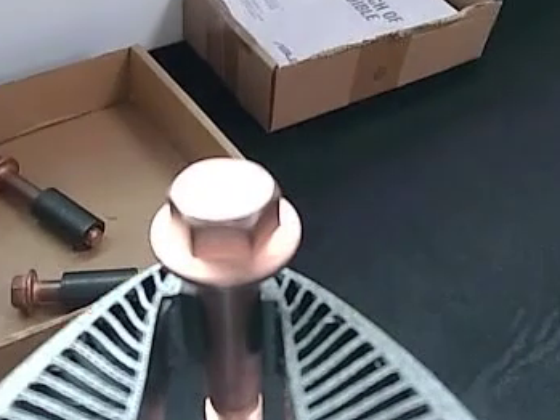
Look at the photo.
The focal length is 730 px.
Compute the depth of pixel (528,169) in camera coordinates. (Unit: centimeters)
Depth: 44 centimeters.
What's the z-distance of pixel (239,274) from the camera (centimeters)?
I'd say 11 centimeters.
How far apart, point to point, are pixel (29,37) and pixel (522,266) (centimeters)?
About 30 centimeters, straight-line.
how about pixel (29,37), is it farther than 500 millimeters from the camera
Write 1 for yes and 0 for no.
0
